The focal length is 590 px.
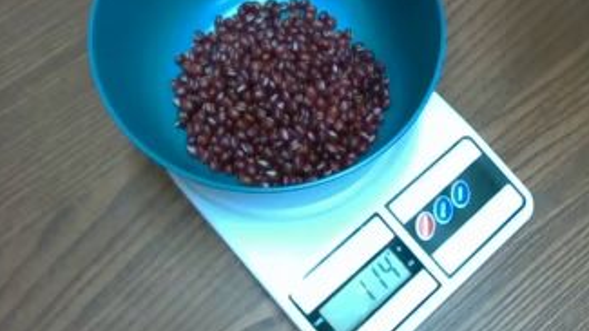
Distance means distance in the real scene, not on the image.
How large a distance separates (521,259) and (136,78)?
238 mm

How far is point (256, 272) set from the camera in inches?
12.84

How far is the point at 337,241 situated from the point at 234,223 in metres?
0.058

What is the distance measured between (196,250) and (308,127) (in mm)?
104

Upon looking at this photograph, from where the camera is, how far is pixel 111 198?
0.371 metres

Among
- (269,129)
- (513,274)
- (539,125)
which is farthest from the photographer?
(539,125)

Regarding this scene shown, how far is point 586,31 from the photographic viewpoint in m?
0.384

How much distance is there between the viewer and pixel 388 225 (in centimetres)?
33.0

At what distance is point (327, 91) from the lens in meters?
0.322

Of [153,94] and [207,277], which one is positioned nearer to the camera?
[153,94]

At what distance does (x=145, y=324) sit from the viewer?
344mm

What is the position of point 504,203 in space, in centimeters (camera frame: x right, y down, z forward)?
(12.4, 2.2, 33.3)

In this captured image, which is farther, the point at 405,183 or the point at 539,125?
the point at 539,125

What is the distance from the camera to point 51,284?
1.169 feet

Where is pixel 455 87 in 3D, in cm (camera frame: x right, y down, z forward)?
(10.7, -5.1, 37.7)

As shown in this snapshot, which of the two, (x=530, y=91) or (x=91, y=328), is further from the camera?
(x=530, y=91)

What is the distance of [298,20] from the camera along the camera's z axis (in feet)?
1.140

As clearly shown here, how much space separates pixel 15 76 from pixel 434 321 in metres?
0.301

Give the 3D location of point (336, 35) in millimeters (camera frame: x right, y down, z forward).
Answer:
(25, -76, 344)

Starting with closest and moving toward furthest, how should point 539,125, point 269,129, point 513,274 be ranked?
point 269,129 < point 513,274 < point 539,125

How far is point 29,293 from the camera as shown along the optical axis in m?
0.356

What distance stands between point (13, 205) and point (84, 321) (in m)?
0.083

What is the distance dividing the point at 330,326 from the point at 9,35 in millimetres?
280
